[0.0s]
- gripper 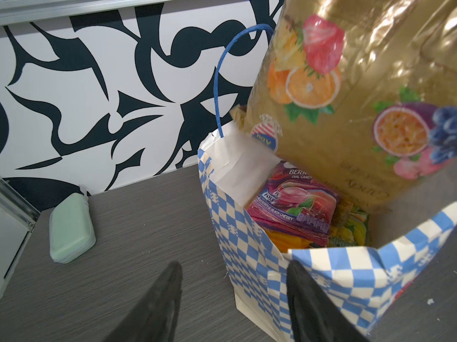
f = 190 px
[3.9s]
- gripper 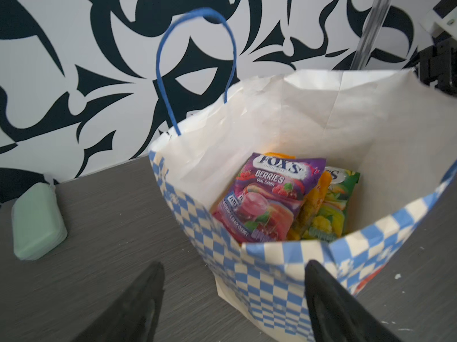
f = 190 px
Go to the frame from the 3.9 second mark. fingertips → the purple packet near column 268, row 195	19.0 centimetres
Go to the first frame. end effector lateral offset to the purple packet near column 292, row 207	Right: 9.5 centimetres
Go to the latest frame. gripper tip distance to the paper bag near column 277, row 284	7.6 centimetres
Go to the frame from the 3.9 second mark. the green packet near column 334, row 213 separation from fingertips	26.2 centimetres
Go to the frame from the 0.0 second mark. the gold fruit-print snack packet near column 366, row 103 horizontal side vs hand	Right
